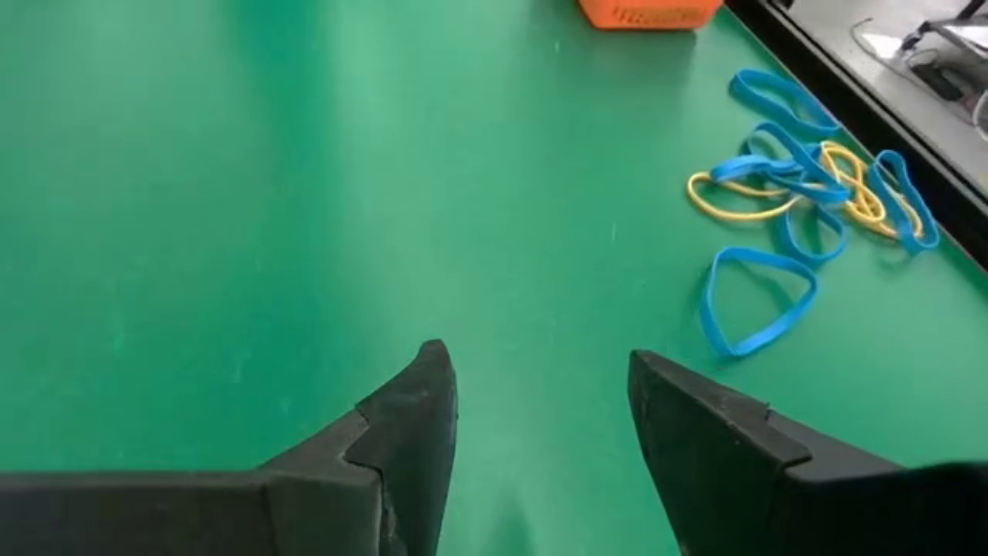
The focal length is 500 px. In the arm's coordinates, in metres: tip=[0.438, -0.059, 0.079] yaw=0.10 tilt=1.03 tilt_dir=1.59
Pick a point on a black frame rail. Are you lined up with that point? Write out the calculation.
Black frame rail: at (876, 124)
Going straight down, the gripper lands at: (499, 474)
Gap right in the image ≈ 0.235 m
Gap up in the image ≈ 0.220 m
Image right, in the arm's axes = (cos(yaw), sin(yaw)) = (cos(0.10), sin(0.10)) = (0.995, 0.100)
Image up, in the arm's axes = (-sin(yaw), cos(yaw)) = (-0.100, 0.995)
Move = gap right × image right + gap up × image up = 0.235 × (0.995, 0.100) + 0.220 × (-0.100, 0.995) = (0.212, 0.242) m
New position = tip + move = (0.438, -0.059) + (0.212, 0.242) = (0.650, 0.183) m
Length of the move = √(0.212² + 0.242²) = 0.322 m
Lined up (within 0.02 m)? 0.322 ≥ 0.02, so no
